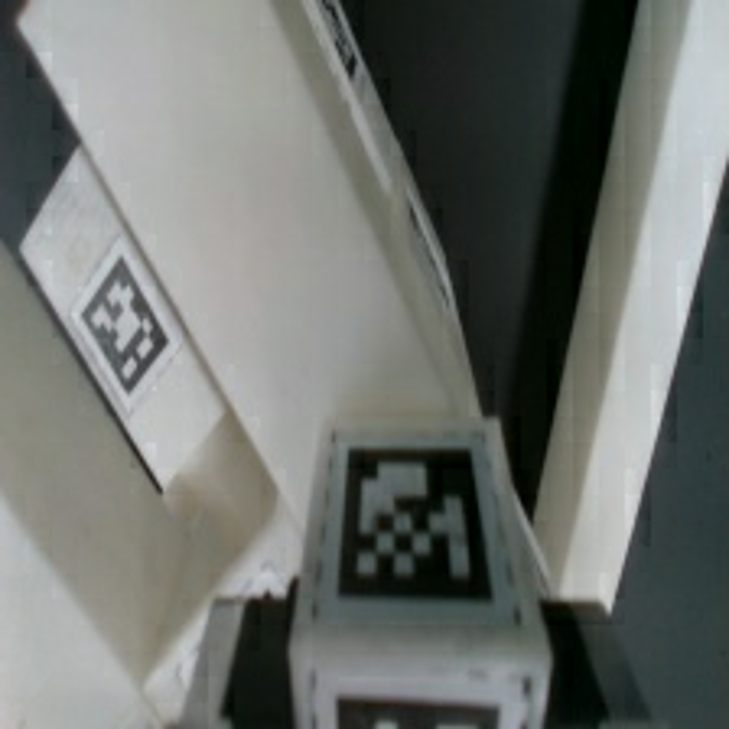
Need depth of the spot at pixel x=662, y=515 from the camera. 216 millimeters or so.
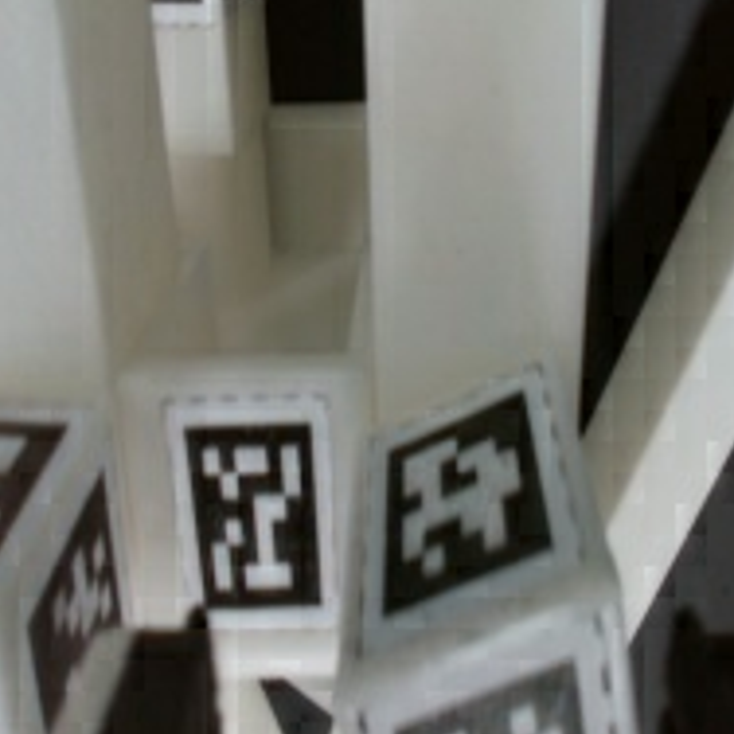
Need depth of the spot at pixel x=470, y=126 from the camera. 83 millimeters or so.
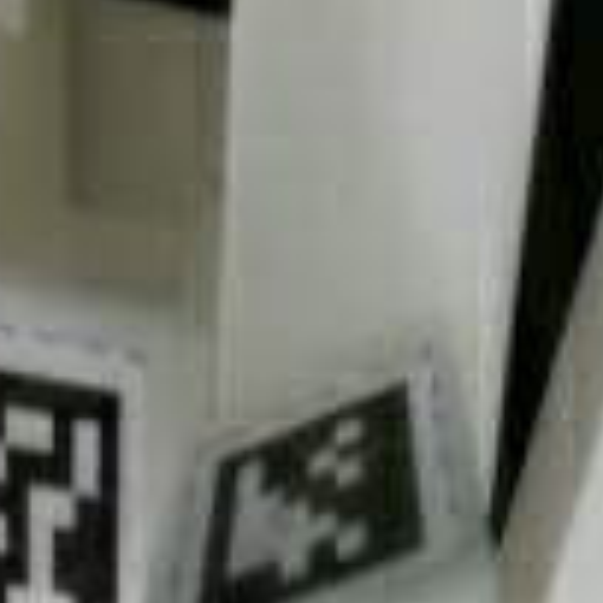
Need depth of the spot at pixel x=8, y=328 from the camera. 100 millimeters or so.
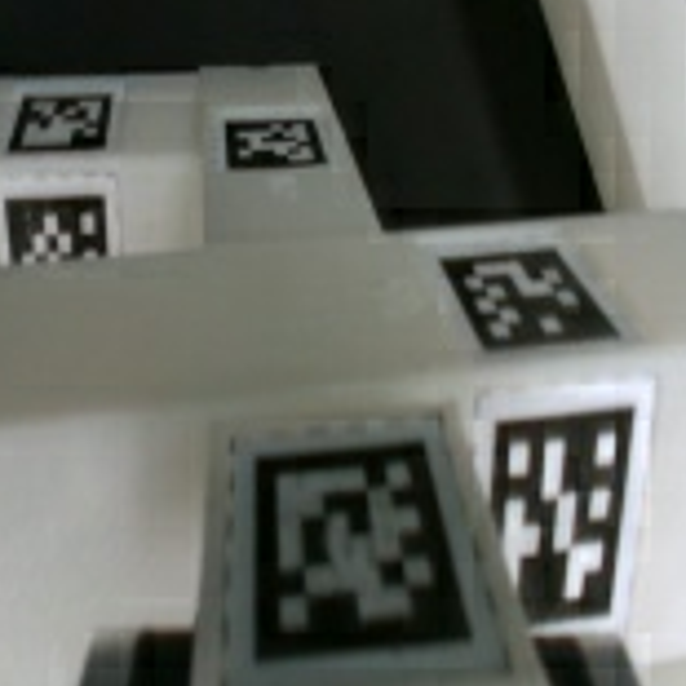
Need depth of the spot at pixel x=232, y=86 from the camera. 167 millimeters or so.
